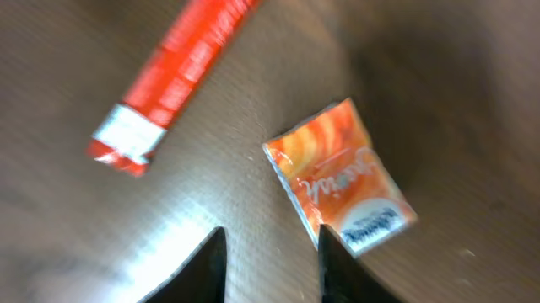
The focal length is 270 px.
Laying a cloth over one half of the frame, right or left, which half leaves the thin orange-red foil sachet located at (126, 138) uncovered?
right
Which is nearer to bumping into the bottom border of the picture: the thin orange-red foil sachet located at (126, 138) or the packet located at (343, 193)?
the packet
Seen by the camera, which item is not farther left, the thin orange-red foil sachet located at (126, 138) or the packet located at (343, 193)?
the packet
